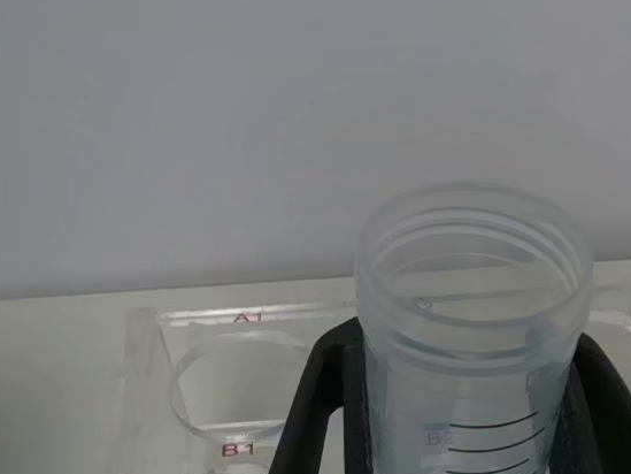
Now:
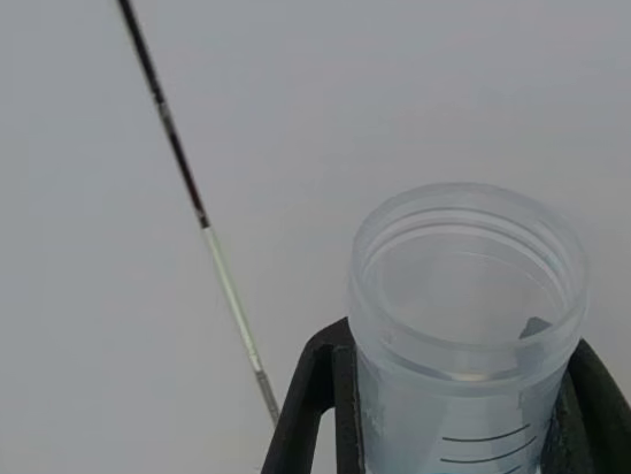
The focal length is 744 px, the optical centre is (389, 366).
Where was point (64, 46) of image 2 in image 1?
out of view
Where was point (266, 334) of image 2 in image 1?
out of view
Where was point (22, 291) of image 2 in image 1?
out of view
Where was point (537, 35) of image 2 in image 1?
out of view
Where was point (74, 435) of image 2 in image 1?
out of view
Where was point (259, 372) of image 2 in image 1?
out of view
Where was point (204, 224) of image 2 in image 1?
out of view
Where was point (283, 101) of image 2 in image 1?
out of view
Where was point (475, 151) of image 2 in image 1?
out of view
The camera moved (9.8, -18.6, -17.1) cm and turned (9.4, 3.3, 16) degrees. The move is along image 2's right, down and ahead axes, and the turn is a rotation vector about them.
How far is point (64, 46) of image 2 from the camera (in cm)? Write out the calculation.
Match in image 1: out of view, so can't triangulate
Estimated depth ≈ 26.1 cm
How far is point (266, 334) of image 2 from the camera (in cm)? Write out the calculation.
Match in image 1: out of view, so can't triangulate
Estimated depth ≈ 35.4 cm
